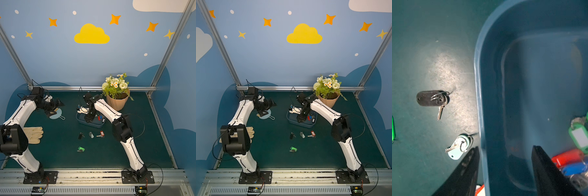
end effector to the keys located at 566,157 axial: 1.9 inches
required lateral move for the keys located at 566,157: right
